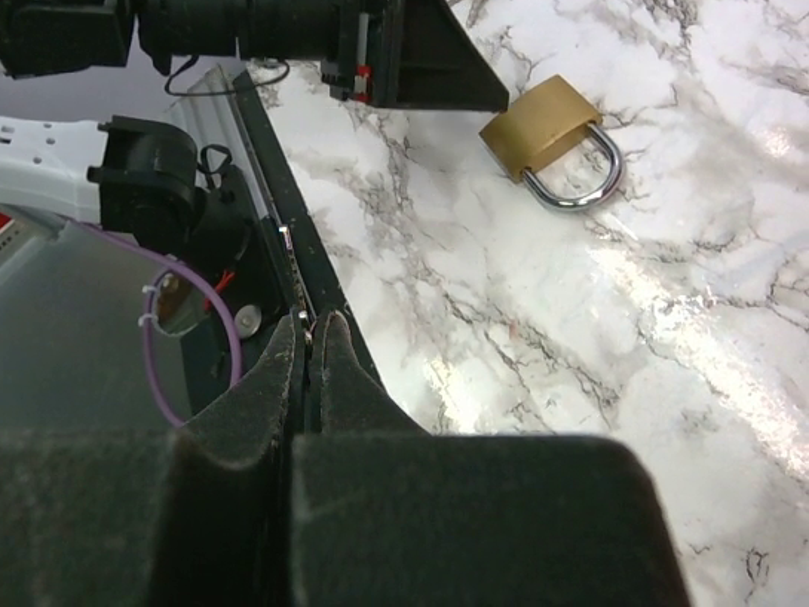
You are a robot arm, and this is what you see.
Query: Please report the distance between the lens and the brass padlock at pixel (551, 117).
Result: The depth is 38.0 centimetres.
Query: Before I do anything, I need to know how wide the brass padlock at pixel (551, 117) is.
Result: Probably around 6.2 centimetres.
